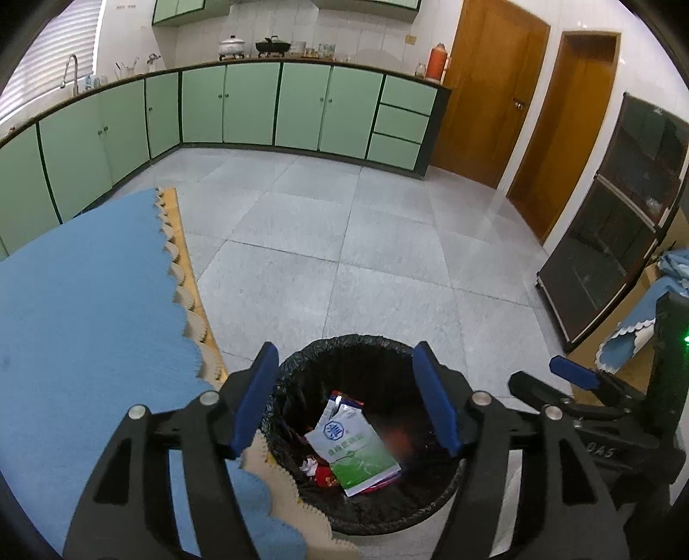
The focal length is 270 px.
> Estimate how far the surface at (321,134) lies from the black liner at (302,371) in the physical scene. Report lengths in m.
1.86
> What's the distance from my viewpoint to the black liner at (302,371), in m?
0.40
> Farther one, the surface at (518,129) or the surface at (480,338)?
surface at (518,129)
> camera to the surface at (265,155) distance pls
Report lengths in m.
1.81
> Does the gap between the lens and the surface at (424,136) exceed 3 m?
no
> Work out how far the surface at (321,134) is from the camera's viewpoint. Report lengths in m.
1.76
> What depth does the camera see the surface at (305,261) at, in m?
1.03
